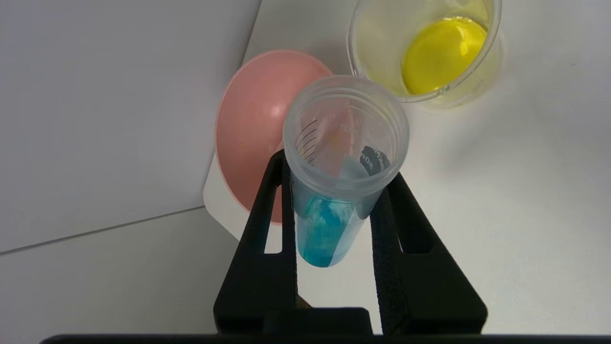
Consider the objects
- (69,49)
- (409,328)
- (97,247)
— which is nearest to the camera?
(409,328)

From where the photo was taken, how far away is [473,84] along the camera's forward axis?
249 millimetres

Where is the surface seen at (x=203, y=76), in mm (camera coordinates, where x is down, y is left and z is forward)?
(-104, 110, 341)

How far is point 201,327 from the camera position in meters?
0.651

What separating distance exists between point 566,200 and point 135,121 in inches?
14.78

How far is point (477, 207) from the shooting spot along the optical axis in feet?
0.842

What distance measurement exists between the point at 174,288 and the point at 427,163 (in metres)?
0.443

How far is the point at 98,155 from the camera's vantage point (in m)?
0.293

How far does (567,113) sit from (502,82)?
48mm

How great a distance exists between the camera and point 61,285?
13.02 inches

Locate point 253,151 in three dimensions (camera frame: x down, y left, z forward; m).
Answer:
(-0.020, 0.051, 0.326)

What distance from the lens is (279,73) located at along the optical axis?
0.950 ft

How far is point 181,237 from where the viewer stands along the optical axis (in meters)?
0.451

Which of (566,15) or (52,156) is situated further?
(52,156)

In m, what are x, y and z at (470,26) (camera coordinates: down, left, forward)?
(-0.115, -0.134, 0.244)

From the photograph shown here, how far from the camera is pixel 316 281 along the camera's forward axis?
0.360m

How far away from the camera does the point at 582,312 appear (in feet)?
0.736

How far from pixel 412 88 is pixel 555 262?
0.575 feet

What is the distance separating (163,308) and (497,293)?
0.485 metres

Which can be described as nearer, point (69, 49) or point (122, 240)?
point (69, 49)

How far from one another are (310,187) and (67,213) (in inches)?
12.26

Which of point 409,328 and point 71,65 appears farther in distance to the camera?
point 71,65

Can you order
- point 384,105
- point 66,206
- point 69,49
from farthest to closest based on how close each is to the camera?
point 66,206 → point 69,49 → point 384,105
